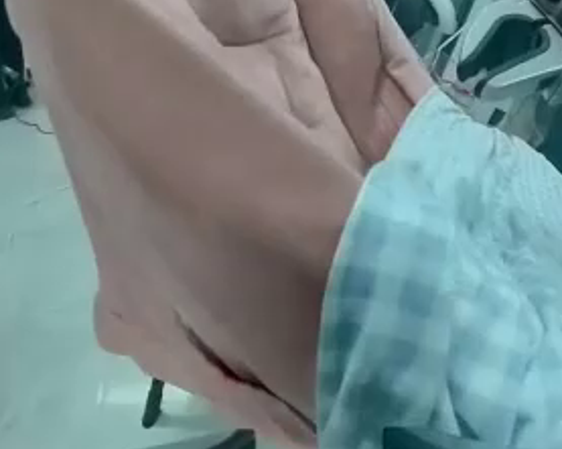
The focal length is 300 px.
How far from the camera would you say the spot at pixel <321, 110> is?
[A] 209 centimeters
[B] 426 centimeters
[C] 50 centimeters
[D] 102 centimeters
C
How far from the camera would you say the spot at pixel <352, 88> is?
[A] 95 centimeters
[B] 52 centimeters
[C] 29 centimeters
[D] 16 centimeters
B
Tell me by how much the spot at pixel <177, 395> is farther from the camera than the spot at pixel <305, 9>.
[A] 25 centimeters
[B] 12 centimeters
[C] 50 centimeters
B
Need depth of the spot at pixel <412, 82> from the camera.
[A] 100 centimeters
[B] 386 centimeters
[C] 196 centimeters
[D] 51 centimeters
D
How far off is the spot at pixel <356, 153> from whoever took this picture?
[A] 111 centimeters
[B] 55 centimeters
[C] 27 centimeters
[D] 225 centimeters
B
